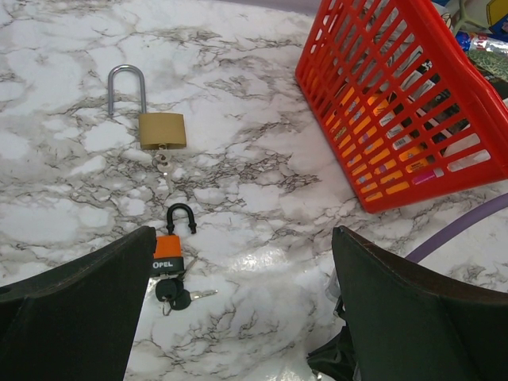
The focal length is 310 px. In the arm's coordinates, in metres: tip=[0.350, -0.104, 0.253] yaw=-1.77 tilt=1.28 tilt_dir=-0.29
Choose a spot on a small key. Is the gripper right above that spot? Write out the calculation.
Small key: pixel (186, 298)
Going straight down, the gripper lands at: (189, 285)
Gap right in the picture ~ -0.002 m
Gap up in the picture ~ -0.014 m
Picture right, in the arm's axes = (cos(yaw), sin(yaw)) = (cos(-1.77), sin(-1.77)) = (-0.198, -0.980)
Picture up, in the arm's axes = (-sin(yaw), cos(yaw)) = (0.980, -0.198)
Move = gap right * picture right + gap up * picture up = -0.002 * (-0.198, -0.980) + (-0.014) * (0.980, -0.198) = (-0.013, 0.005) m
New position = tip + move = (0.350, -0.104) + (-0.013, 0.005) = (0.337, -0.099) m
Length of the move = sqrt((-0.013)**2 + 0.005**2) = 0.014 m
Lined up (within 0.02 m)? 0.014 < 0.02, so yes
